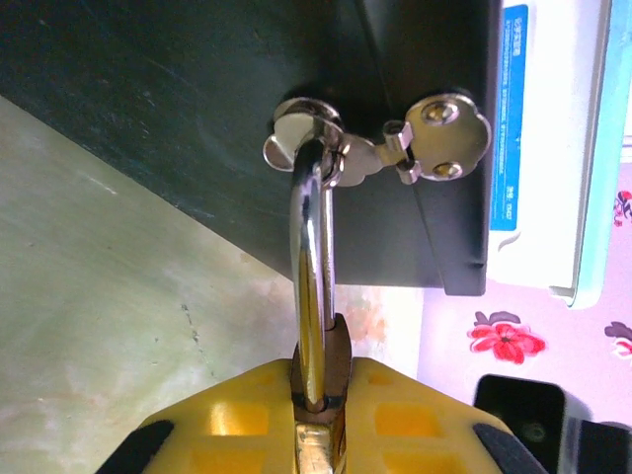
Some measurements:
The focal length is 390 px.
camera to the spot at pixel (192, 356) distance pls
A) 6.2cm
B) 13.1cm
B
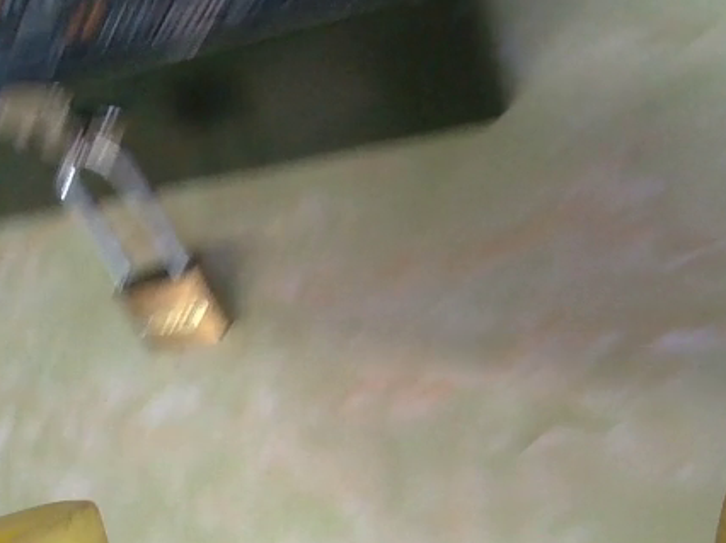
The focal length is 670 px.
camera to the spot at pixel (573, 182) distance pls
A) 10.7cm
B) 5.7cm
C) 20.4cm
C
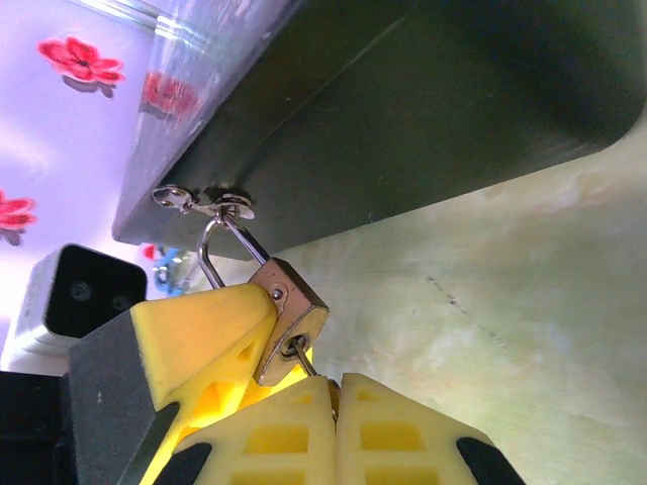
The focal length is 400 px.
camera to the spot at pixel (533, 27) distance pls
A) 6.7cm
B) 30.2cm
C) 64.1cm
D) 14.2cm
A
